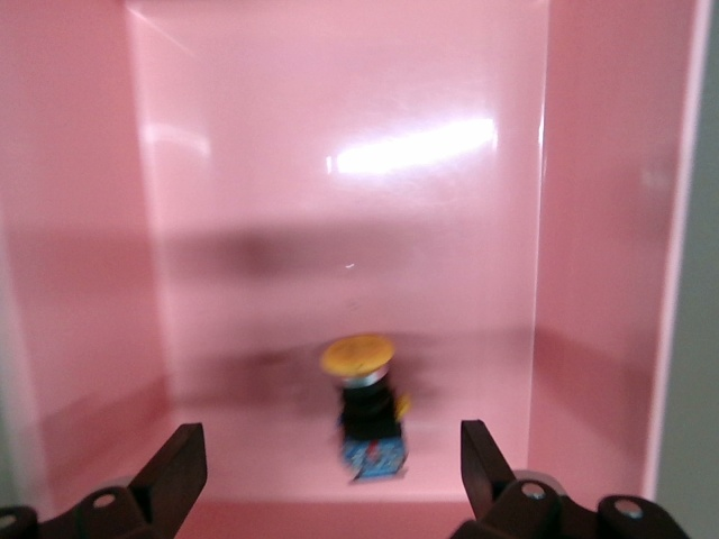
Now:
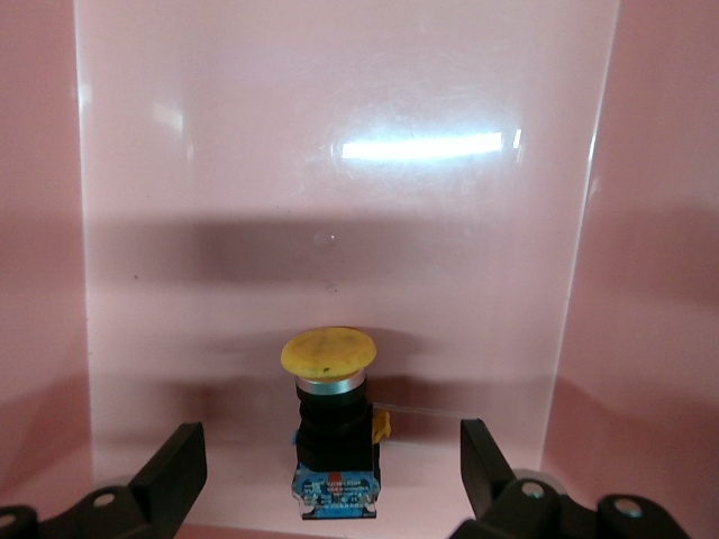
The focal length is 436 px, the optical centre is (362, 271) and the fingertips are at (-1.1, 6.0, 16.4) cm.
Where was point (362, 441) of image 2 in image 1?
[389, 416]
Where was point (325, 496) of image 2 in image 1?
[366, 460]
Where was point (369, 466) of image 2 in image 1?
[395, 438]
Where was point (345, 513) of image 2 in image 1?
[382, 472]
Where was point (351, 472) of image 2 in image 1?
[382, 443]
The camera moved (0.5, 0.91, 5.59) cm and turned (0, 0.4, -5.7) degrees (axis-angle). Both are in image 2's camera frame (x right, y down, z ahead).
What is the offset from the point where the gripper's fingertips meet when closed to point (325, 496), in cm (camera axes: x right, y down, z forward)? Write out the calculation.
In image 1: (366, 460)
Lens distortion: small
Without the rotation = (366, 460) rotated by (0, -0.4, 5.7) degrees = (344, 459)
Shift in y = 459 − 496 = -37 px
Pixels from centre = 459 − 271 = 188 px
Depth = (focal length × move down − pixels from centre × move ahead) / shift = (436 × 0.91 − 188 × 5.59) / (-37) = (396.76 − 1050.92) / (-37) = -654.16 / (-37) = 17.7 cm
Right of the camera = (x − centre x) × depth / focal length = (325 − 362) × 17.7 / 436 = -1.5 cm
Down from the camera = (y − centre y) × depth / focal length = (496 − 271) × 17.7 / 436 = 9.1 cm
From the fingertips = (right, down, depth) − fingertips = (-1.5, 9.1, 17.7) − (-1.1, 6.0, 16.4) = (-0.4, 3.1, 1.3) cm
Between the fingers? no
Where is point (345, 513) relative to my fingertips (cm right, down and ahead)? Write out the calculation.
In image 1: (382, 472)
Lens distortion: small
Without the rotation = (382, 472) rotated by (0, -0.4, 5.7) degrees = (359, 473)
Shift in y = 473 − 513 = -40 px
Pixels from centre = 473 − 271 = 202 px
Depth = (focal length × move down − pixels from centre × move ahead) / shift = (436 × 0.91 − 202 × 5.59) / (-40) = (396.76 − 1129.18) / (-40) = -732.42 / (-40) = 18.3 cm
Right of the camera = (x − centre x) × depth / focal length = (345 − 362) × 18.3 / 436 = -0.7 cm
Down from the camera = (y − centre y) × depth / focal length = (513 − 271) × 18.3 / 436 = 10.2 cm
From the fingertips = (right, down, depth) − fingertips = (-0.7, 10.2, 18.3) − (-1.1, 6.0, 16.4) = (0.4, 4.2, 1.9) cm
Between the fingers? no
